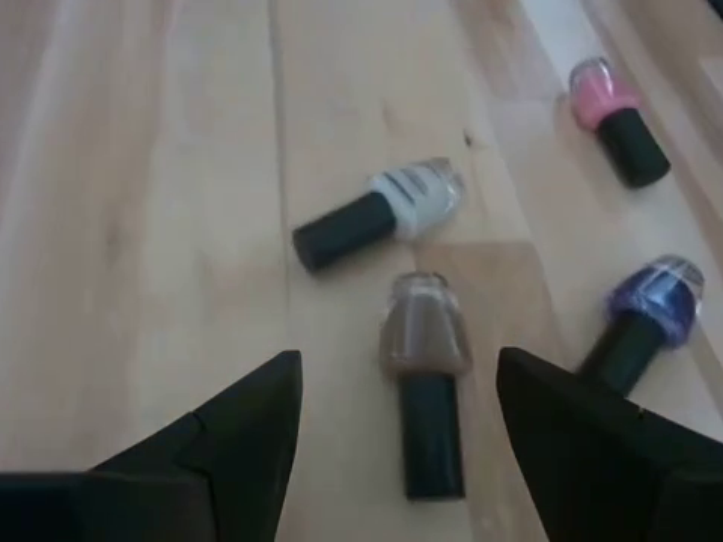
Operator: To slide the purple glitter bottle at pixel (654,300) toward the brown nail polish bottle at pixel (424,347), which way should I push it, right or left, from the camera's view?
Robot: left
Operator: Relative to the purple glitter bottle at pixel (654,300), does the gripper go away from or toward it when sliding slightly left in the camera's view?
Robot: away from
